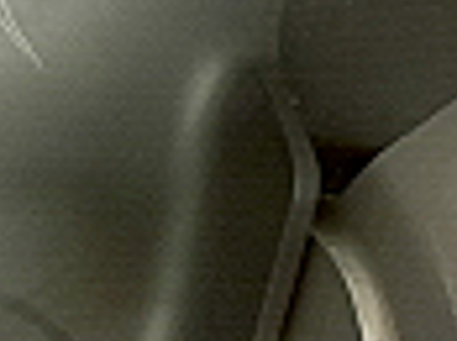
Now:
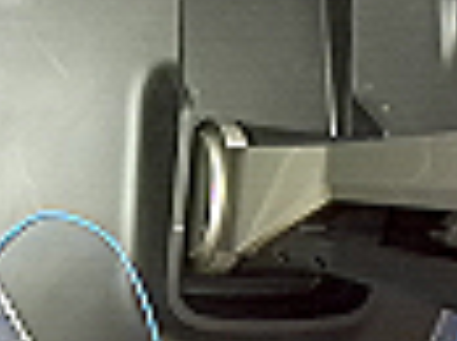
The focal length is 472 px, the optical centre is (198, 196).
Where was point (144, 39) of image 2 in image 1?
out of view
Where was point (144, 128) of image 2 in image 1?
[195, 186]
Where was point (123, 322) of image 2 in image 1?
out of view
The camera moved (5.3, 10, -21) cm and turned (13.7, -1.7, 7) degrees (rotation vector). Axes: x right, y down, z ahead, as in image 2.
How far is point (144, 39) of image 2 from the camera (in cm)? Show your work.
Same point in image 1: out of view, so can't triangulate
Estimated depth ≈ 41.5 cm
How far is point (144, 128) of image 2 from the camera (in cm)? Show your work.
Same point in image 1: (195, 186)
Lens distortion: small
Corrected for the turn = (195, 186) rotated by (-13.7, 1.7, -7) degrees = (215, 300)
Parallax in y = 300 − 128 = 172 px
Pixels from centre = 300 − 196 = 104 px
Depth = (focal length × move down − pixels from centre × move ahead) / parallax = (472 × 10 − 104 × (-21)) / 172 = (4720 − (-2184)) / 172 = 6904 / 172 = 40.1 cm
